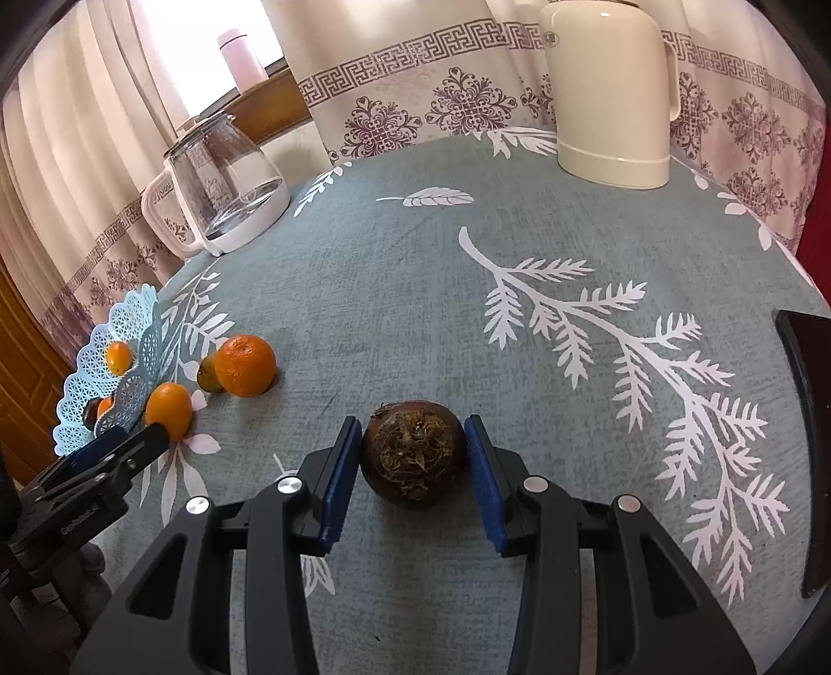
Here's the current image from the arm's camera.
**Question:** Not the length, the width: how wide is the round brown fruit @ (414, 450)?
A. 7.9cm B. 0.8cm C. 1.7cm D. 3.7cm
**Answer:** D. 3.7cm

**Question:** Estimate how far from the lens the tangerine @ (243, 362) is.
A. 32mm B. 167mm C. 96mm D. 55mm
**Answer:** B. 167mm

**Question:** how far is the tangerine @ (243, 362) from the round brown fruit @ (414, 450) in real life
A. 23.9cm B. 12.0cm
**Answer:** B. 12.0cm

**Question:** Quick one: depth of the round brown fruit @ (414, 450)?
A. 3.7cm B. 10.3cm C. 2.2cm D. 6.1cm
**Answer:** B. 10.3cm

